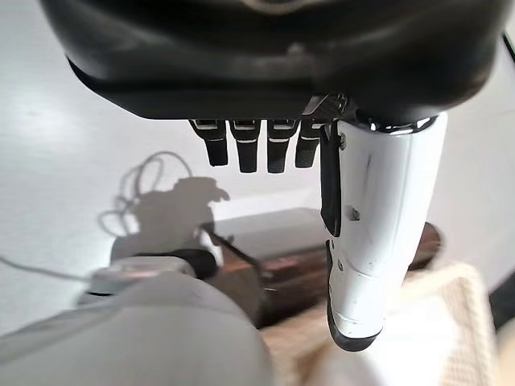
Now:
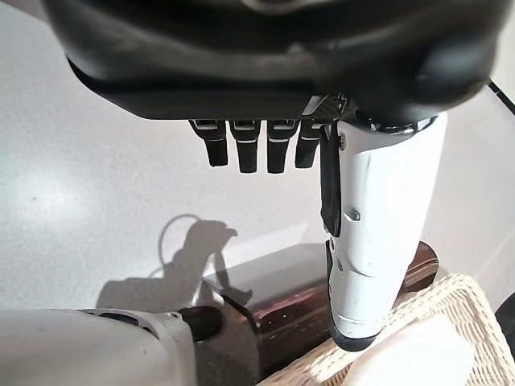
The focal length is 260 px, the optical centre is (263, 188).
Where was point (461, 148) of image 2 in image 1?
[481, 139]
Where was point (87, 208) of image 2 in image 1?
[93, 134]
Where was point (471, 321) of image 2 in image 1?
[463, 306]
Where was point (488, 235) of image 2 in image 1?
[482, 229]
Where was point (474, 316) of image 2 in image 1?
[465, 303]
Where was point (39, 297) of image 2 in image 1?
[40, 216]
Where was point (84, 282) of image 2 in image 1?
[85, 208]
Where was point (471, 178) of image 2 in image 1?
[482, 171]
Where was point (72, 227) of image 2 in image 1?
[76, 151]
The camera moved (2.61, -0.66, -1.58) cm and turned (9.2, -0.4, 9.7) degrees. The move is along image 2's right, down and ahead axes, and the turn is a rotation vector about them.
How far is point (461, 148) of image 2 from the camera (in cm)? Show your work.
Match in image 1: (481, 139)
Lens distortion: small
Without the rotation = (481, 139) rotated by (-9.2, 0.4, -9.7) degrees = (470, 146)
Disparity in x = 470 − 461 = 9 px, too small to triangulate
Depth by eye ≈ 100.1 cm
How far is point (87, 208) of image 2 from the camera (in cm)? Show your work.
Match in image 1: (93, 134)
Lens distortion: small
Without the rotation = (93, 134) rotated by (-9.2, 0.4, -9.7) degrees = (94, 205)
Disparity in x = 94 − 87 = 7 px, too small to triangulate
Depth by eye ≈ 55.6 cm
